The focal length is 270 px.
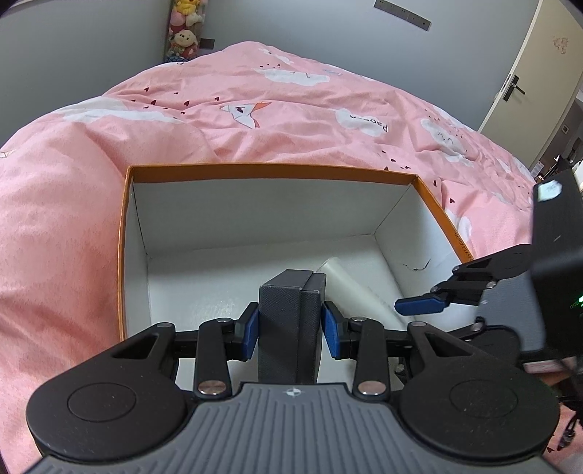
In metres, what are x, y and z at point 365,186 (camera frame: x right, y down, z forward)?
(0.077, -0.061, 0.279)

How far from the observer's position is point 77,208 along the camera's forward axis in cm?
16.1

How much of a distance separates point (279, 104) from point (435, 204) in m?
0.420

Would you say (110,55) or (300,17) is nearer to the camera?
(110,55)

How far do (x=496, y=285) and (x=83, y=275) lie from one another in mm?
286

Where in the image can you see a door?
(536,62)

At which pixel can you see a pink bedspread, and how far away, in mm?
(255, 109), 506 mm

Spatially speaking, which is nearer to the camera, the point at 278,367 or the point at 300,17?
the point at 278,367

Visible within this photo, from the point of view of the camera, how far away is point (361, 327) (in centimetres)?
10.4

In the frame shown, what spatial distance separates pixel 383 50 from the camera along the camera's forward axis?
1.541 meters

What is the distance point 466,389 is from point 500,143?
102.00 inches

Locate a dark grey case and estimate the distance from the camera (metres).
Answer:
(292, 321), 0.136 metres

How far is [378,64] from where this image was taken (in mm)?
1625

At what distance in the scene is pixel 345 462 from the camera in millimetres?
38

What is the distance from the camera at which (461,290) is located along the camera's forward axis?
186 mm

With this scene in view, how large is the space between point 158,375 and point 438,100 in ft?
7.687

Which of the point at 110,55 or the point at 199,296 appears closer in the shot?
the point at 199,296

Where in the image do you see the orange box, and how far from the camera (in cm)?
(270,168), 21.9 cm

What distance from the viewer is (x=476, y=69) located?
1.421 metres

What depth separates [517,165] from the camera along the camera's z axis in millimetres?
1067

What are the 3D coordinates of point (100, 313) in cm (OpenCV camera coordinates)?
(-13.0, 4.7, 14.6)
